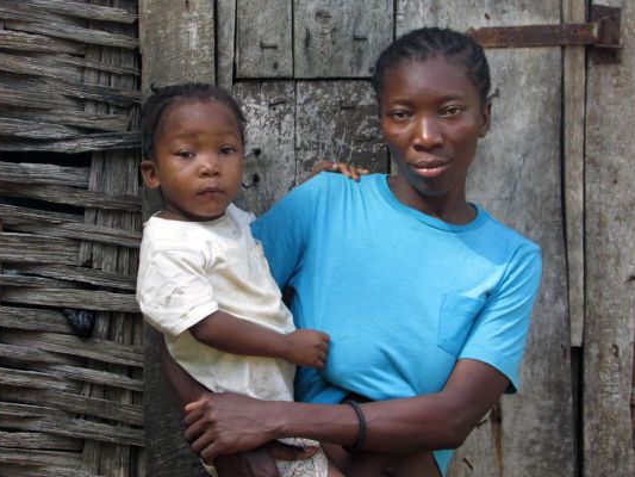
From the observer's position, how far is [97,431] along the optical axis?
322 centimetres

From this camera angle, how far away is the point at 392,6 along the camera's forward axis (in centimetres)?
329

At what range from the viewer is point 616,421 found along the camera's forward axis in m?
3.35

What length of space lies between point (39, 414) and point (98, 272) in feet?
1.52

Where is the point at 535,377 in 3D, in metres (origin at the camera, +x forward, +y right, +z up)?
(3.34, 0.70, -0.45)

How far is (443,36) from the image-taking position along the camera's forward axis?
271 cm

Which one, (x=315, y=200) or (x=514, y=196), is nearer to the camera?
(x=315, y=200)

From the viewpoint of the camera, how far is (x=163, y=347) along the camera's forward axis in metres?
2.60

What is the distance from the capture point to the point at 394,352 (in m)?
2.56

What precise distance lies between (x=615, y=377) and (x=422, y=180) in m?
1.16

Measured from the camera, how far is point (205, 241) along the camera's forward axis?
95.6 inches

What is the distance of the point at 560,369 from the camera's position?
131 inches

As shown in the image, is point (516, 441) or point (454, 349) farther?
point (516, 441)

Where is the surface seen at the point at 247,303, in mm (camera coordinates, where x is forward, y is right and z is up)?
(2470, -166, -153)

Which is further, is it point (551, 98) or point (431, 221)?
point (551, 98)

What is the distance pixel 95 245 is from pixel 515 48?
145 cm

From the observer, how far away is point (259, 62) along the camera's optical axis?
3248 millimetres

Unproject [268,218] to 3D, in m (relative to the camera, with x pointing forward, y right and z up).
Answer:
(2.75, -0.13, 0.05)

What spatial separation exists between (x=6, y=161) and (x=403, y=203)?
1275mm

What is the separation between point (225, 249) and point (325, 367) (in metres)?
0.40

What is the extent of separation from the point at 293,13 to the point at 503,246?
1065 mm
